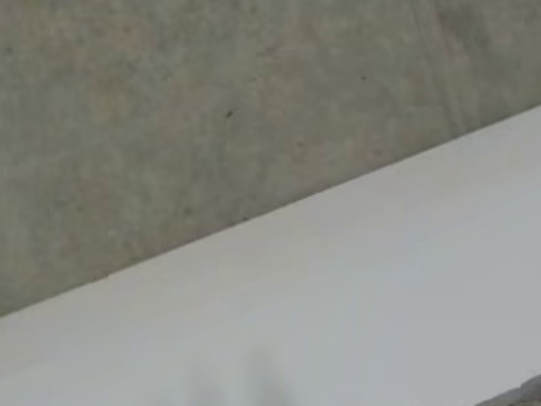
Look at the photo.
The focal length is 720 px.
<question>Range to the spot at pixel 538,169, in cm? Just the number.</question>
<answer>54.0</answer>
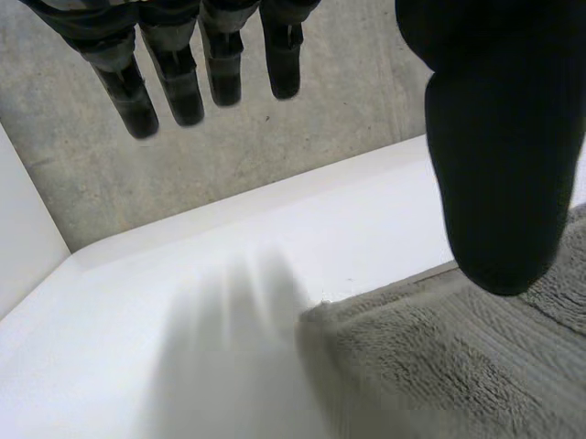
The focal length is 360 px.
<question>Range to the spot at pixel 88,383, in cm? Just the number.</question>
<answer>21.8</answer>
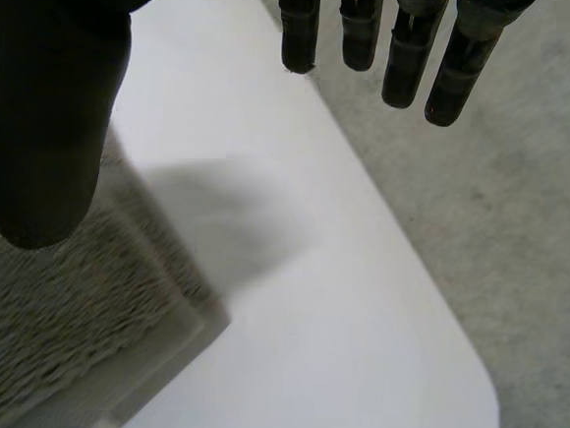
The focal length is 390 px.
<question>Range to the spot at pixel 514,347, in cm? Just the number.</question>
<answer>50.4</answer>
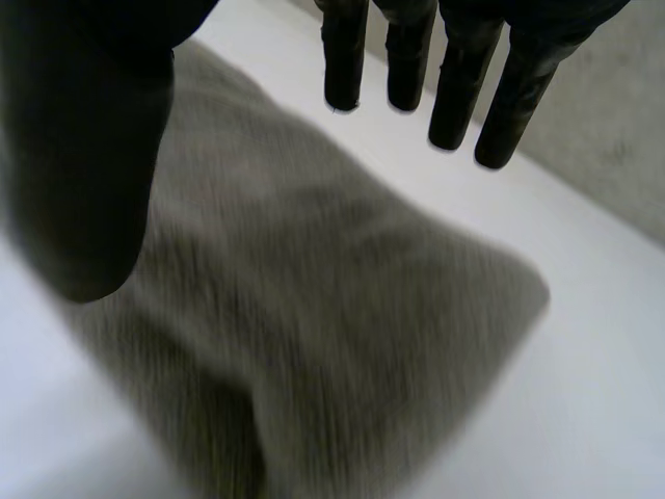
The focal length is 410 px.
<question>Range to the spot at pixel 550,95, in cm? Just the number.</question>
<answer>59.5</answer>
